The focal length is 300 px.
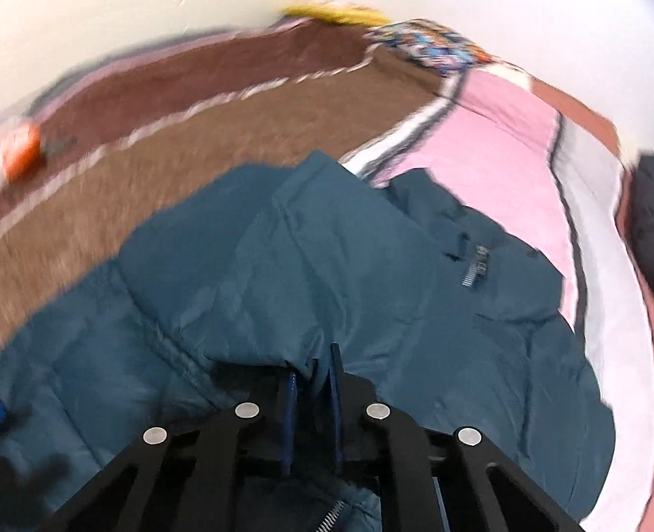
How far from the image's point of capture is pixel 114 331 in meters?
0.166

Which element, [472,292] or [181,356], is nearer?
[181,356]

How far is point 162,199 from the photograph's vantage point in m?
0.290

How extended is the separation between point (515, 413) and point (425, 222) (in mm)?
194

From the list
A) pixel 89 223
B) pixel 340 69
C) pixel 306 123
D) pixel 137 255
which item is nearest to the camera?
pixel 137 255

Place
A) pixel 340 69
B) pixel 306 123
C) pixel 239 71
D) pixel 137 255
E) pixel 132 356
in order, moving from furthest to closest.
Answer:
pixel 340 69 → pixel 239 71 → pixel 306 123 → pixel 137 255 → pixel 132 356

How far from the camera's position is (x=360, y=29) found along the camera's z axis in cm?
90.8

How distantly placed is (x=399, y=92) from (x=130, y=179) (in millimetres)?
716

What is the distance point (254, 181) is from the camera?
0.261 metres

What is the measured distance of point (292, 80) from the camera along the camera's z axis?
0.613 m

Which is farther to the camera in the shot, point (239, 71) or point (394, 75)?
point (394, 75)

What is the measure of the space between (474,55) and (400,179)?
993 mm

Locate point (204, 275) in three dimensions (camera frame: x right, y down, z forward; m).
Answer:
(-0.077, 0.006, 0.178)

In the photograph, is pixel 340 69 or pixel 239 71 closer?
pixel 239 71

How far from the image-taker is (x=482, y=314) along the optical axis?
251 millimetres

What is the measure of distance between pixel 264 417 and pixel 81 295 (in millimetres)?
204

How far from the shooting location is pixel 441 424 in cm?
15.8

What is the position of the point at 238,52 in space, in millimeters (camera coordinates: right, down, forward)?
(-239, -611, 667)

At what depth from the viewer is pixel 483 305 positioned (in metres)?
0.255

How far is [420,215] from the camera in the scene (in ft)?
0.949

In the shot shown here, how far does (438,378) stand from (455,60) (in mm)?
1070

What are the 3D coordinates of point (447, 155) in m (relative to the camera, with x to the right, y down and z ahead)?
(0.214, -0.198, 0.480)

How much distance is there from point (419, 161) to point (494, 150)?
318 millimetres
